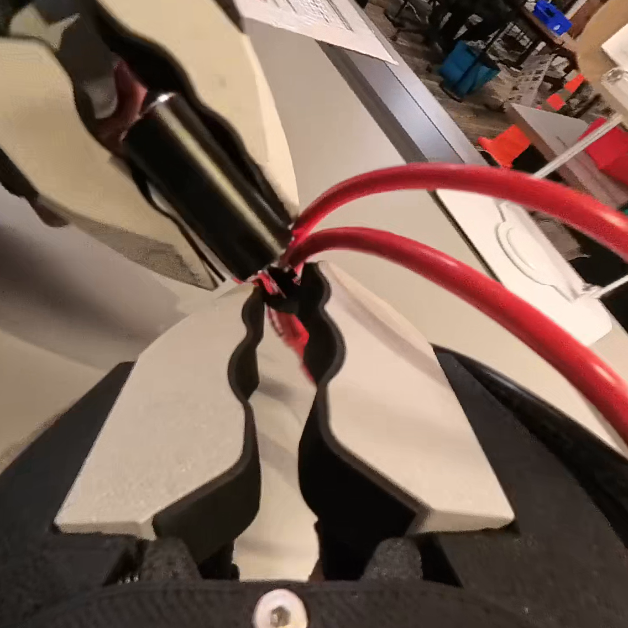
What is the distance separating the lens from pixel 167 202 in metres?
0.125

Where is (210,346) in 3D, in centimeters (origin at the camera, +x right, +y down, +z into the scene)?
(-2.3, 0.7, 9.7)

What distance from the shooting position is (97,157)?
0.120 m

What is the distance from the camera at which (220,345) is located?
97 mm

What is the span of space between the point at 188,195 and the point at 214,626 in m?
0.100

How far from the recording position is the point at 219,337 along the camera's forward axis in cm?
9.9

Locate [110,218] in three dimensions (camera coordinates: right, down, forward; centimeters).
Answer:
(-5.8, -2.7, 12.2)

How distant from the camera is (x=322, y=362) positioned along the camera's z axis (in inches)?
4.23

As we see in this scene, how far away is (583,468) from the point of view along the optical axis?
7.9 cm

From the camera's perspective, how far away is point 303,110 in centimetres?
43.4

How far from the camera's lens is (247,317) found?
109mm

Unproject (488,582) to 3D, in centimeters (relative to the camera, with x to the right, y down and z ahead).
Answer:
(2.2, 3.4, 5.8)

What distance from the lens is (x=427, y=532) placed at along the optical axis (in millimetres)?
64
